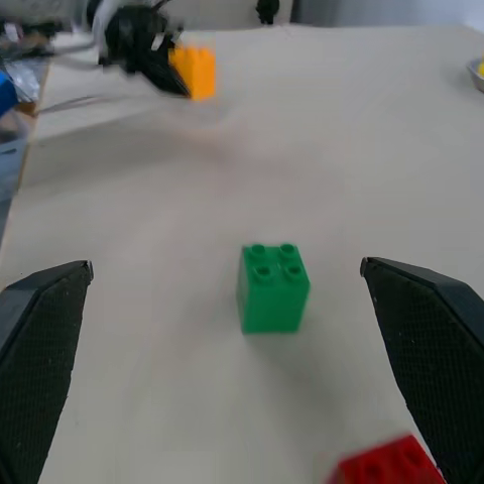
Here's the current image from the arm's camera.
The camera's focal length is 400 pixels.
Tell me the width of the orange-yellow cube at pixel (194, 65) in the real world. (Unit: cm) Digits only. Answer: 3.6
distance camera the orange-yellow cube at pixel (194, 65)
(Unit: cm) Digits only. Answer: 36.3
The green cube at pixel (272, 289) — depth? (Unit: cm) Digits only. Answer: 19.8
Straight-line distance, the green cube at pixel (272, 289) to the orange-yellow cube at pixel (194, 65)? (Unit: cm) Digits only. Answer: 25.2
